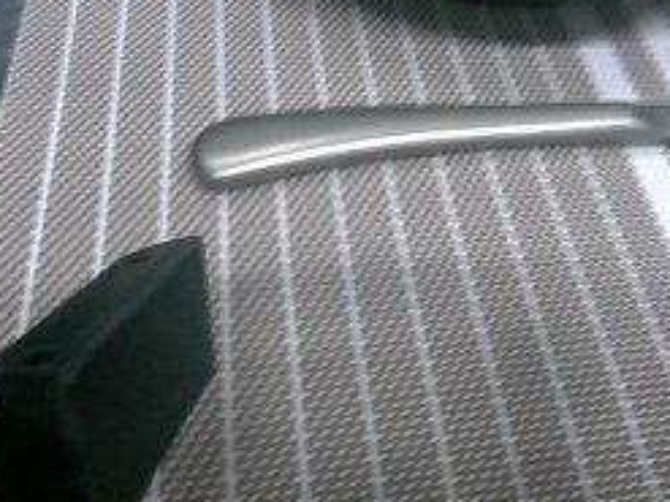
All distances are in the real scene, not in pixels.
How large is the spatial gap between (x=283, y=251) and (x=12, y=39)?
43.76 inches

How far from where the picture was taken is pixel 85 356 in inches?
2.64

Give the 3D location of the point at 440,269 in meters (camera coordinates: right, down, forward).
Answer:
(0.024, 0.004, 0.128)

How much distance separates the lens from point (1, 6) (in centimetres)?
108.7

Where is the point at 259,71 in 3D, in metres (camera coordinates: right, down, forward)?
(-0.019, -0.047, 0.159)

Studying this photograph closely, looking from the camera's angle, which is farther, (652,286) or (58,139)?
(58,139)

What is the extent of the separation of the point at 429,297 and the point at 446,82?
0.066 meters

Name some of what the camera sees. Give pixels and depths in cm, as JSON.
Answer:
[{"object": "silver knife", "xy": [484, 131], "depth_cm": 14.8}]

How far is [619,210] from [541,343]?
4.3 cm

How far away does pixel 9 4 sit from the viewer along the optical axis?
3.575ft

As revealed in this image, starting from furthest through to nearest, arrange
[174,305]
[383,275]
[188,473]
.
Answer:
[383,275] > [188,473] > [174,305]

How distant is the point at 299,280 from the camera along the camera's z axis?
4.99 inches

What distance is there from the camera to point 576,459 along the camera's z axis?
0.350 feet

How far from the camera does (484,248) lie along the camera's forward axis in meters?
0.131

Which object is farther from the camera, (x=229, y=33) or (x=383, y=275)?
(x=229, y=33)

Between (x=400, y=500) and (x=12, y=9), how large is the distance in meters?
1.218

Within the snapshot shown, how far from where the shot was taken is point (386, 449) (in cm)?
10.9

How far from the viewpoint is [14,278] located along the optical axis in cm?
12.7
